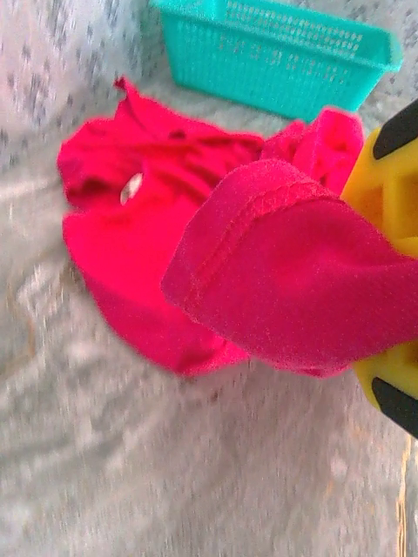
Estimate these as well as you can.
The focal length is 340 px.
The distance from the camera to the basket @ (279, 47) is 44 centimeters.
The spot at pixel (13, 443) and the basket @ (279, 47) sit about 51 centimeters from each other.
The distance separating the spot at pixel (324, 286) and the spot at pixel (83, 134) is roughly 38 centimeters.
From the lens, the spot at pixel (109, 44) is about 46 centimeters away.
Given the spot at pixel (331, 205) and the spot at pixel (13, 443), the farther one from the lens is the spot at pixel (13, 443).
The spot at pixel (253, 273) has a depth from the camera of 7 centimeters.
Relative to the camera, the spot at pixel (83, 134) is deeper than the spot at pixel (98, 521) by 21 centimeters.
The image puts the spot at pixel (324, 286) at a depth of 7 centimeters.
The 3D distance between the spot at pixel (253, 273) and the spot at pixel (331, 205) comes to 2 centimeters.
